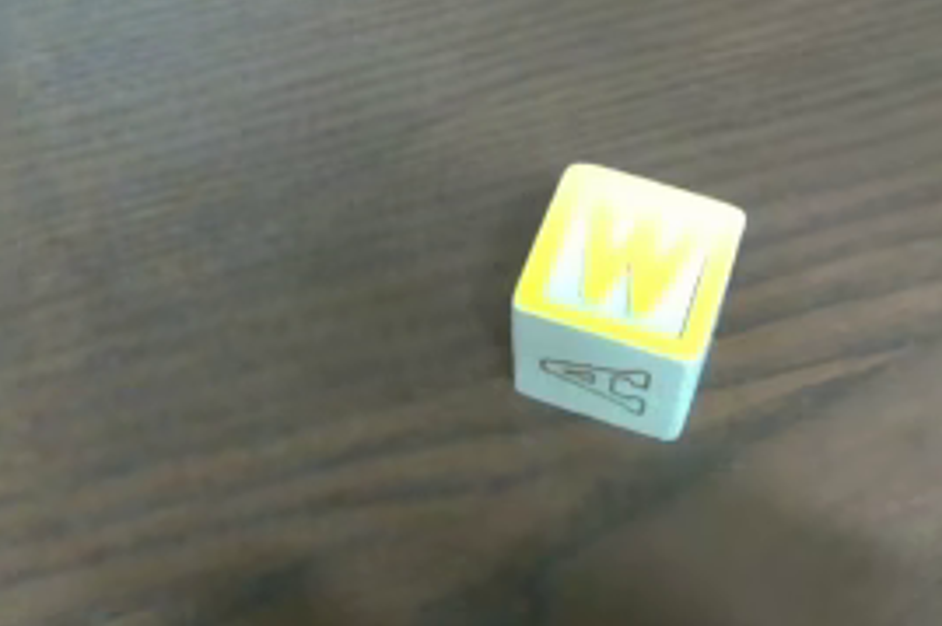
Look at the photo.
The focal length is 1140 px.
range to the block at 618,299 (millimeters) = 173
the block at 618,299_width (millimeters) = 30
